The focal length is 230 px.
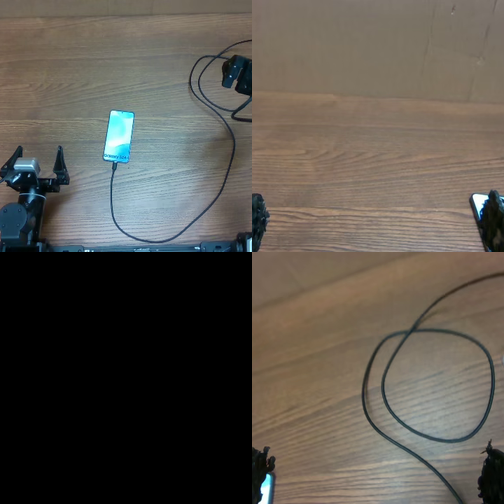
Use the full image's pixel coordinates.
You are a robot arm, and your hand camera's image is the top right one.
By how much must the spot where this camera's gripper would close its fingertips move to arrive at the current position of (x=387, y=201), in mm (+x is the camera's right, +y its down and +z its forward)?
(14, 70, 215)

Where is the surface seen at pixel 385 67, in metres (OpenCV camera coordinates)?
(0.019, -0.150, 0.584)

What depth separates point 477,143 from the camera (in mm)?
455

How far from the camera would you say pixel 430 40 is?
1.827 ft

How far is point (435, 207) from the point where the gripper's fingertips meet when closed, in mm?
240

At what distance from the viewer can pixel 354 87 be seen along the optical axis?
0.605m

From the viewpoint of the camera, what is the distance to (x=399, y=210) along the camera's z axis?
0.980 feet

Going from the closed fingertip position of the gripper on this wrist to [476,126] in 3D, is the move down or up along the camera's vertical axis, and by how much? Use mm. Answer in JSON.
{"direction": "up", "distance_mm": 33}

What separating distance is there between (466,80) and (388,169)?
1.253 ft

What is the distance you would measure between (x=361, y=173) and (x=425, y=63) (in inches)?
14.18

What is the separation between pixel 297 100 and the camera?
1.842 ft

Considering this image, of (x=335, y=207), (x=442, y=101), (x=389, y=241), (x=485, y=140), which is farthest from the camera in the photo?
(x=442, y=101)

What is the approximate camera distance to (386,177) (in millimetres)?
351

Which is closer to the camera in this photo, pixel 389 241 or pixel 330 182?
pixel 389 241

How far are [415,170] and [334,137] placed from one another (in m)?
0.164

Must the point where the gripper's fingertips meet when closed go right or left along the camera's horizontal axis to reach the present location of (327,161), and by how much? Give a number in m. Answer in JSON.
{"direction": "left", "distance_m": 0.082}

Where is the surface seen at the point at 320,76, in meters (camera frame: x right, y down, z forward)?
(-0.148, -0.127, 0.586)

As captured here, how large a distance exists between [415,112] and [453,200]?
0.269 metres

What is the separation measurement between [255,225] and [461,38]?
1.942 ft

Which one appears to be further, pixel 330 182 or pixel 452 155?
pixel 452 155

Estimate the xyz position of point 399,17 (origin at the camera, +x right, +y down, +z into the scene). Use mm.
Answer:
(52, -252, 529)

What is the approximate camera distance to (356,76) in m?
0.591

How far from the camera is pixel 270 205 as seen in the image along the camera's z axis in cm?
28.8

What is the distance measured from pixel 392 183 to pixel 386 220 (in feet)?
0.217

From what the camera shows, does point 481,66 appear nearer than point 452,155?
No

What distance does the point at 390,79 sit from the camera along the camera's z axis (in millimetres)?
599

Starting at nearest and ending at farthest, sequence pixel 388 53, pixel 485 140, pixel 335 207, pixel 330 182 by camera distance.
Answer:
1. pixel 335 207
2. pixel 330 182
3. pixel 485 140
4. pixel 388 53
